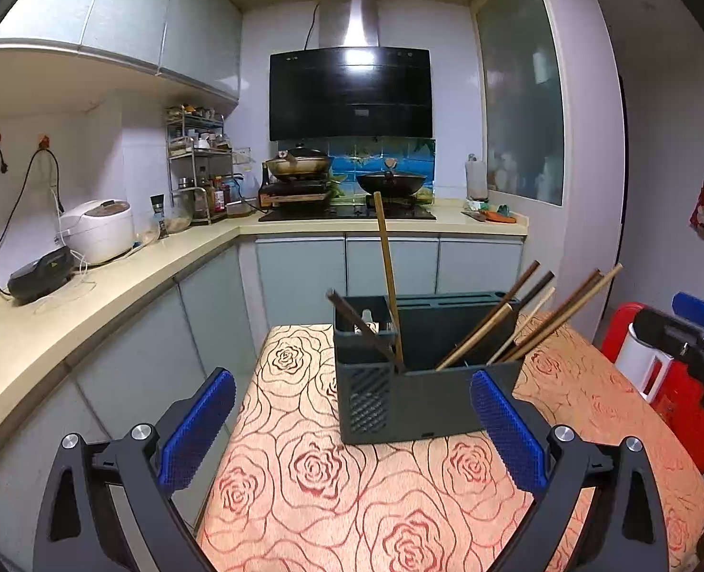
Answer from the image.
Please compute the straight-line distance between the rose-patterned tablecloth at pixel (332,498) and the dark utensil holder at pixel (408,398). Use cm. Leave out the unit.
13.5

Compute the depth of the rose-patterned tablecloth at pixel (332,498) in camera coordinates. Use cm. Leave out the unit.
24.4

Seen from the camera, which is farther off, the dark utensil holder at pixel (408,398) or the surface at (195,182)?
surface at (195,182)

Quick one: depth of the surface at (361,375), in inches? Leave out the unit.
10.6

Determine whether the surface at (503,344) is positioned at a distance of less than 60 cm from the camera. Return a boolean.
True

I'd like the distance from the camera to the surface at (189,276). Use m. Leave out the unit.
0.782

